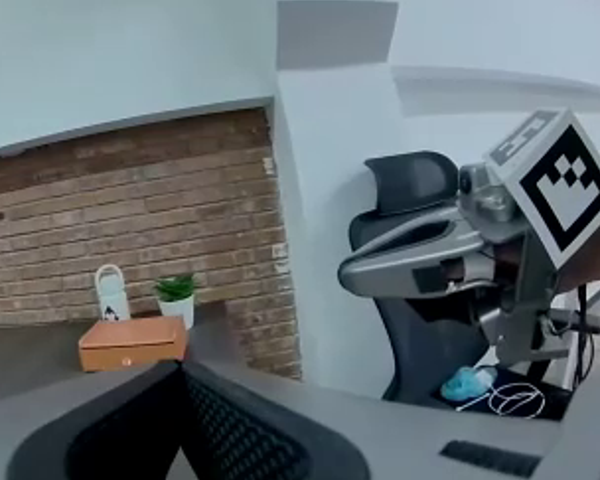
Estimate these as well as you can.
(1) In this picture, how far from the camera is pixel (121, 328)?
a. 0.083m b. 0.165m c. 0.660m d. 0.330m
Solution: c
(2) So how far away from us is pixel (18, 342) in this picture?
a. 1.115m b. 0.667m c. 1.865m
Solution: b
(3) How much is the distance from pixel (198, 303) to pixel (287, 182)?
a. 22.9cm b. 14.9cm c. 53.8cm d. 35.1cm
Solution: c
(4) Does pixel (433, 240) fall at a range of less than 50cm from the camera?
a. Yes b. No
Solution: a
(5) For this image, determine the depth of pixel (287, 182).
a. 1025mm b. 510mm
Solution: a
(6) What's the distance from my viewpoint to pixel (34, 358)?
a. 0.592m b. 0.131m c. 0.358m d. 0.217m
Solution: a
